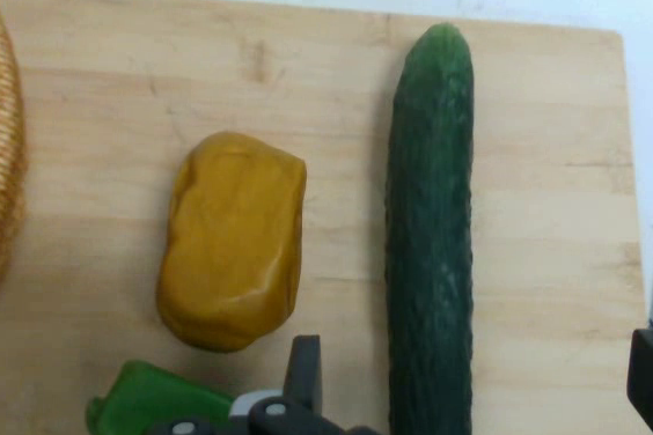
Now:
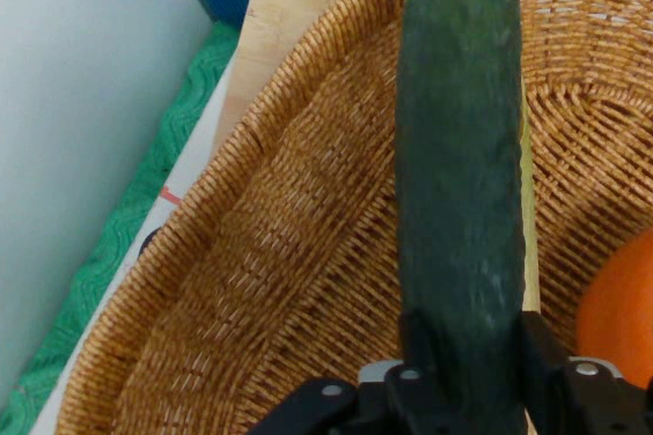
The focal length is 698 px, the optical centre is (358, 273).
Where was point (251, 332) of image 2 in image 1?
out of view
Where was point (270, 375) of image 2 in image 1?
out of view
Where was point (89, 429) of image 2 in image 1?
out of view
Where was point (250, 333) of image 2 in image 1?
out of view
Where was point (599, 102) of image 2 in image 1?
out of view
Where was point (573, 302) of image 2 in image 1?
out of view
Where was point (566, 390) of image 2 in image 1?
on the gripper
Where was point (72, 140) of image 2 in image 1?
out of view
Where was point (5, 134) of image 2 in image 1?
out of view
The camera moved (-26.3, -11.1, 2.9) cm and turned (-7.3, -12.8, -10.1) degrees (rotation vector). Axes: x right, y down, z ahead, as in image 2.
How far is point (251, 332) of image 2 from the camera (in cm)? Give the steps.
Same point in image 1: out of view, so can't triangulate
Depth by eye ≈ 30.8 cm
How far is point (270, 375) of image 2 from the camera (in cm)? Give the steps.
Same point in image 1: out of view, so can't triangulate
Depth by eye ≈ 31.2 cm
